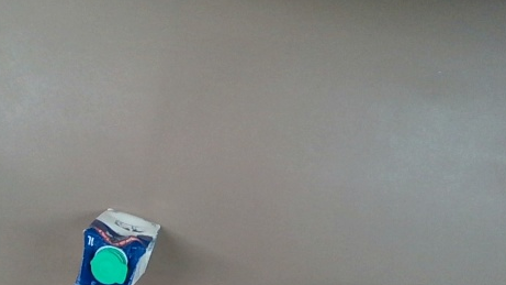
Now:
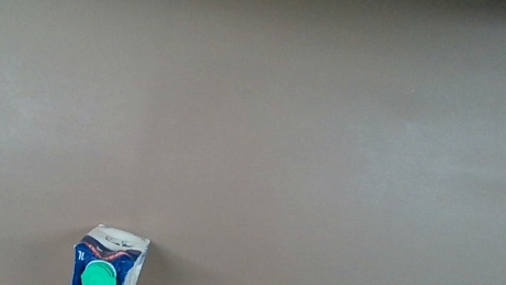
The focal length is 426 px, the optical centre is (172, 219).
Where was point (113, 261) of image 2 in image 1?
[124, 247]
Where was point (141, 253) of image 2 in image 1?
[151, 239]
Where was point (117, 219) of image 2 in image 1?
[127, 203]
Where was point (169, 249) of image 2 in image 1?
[180, 235]
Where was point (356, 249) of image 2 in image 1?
[374, 238]
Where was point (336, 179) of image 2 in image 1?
[356, 165]
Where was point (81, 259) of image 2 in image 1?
[91, 244]
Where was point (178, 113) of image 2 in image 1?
[192, 93]
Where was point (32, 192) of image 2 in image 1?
[39, 173]
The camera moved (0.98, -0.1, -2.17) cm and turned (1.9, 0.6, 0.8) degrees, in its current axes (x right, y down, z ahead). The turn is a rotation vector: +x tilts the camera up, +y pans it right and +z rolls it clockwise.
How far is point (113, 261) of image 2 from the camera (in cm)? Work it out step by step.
Same point in image 1: (124, 247)
Lens distortion: small
Without the rotation = (124, 247) rotated by (-1.9, -0.6, -0.8) degrees = (120, 262)
Shift in x = 120 − 113 = 7 px, too small to triangulate
Depth ≈ 41.4 cm
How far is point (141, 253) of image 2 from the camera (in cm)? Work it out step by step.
Same point in image 1: (151, 239)
Lens distortion: small
Without the rotation = (151, 239) rotated by (-1.9, -0.6, -0.8) degrees = (147, 254)
Shift in x = 147 − 141 = 6 px, too small to triangulate
Depth ≈ 49.1 cm
